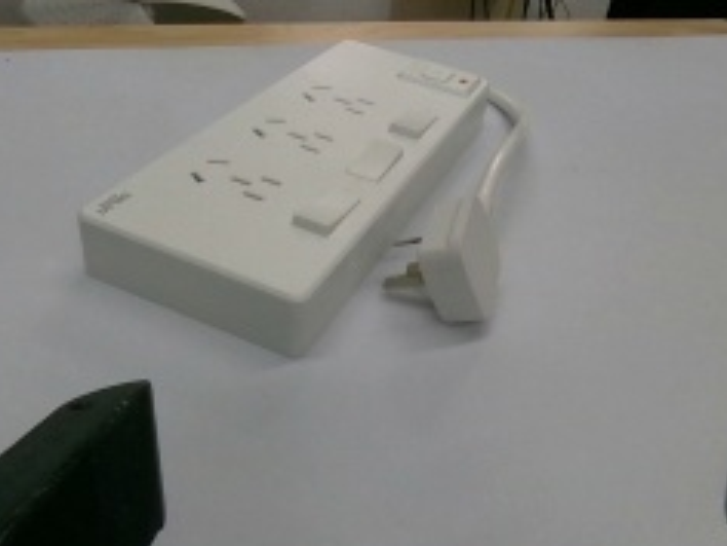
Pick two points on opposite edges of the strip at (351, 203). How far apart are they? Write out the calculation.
Physical size ~ 13.1 cm
Endpoints: (142, 169), (498, 227)
Size in the image = sqrt((498 - 142)**2 + (227 - 169)**2) = 361 px
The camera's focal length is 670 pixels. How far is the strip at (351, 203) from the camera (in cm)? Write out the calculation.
Depth = focal length * physical size / size in the image = 670 * 13.1 / 361 = 24.3 cm
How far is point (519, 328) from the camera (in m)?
0.248
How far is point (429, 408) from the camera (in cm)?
21.3
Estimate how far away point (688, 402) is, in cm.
23.1
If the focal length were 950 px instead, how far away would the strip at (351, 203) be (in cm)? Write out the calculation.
Depth = focal length * physical size / size in the image = 950 * 13.1 / 361 = 34.5 cm
